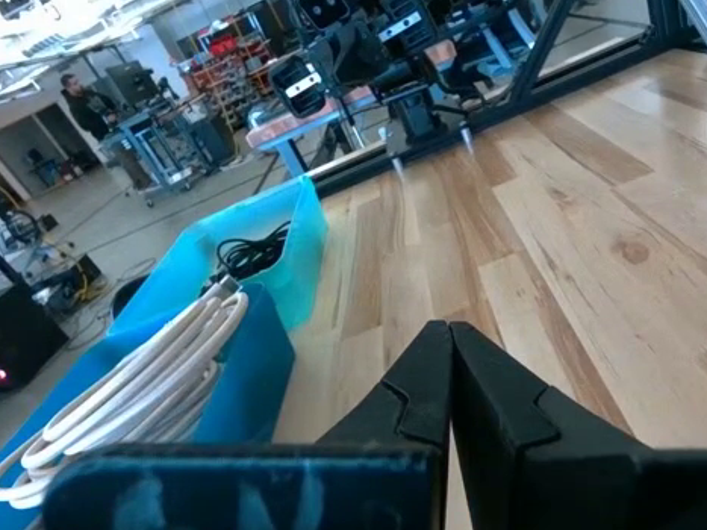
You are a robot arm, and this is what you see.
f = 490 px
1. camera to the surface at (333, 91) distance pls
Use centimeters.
52.0
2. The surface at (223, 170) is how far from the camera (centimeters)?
532.4
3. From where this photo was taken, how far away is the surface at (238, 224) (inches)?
27.2
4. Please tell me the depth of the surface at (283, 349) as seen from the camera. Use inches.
16.1
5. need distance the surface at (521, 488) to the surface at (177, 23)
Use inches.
206.5
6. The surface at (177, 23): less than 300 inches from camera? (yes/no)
yes
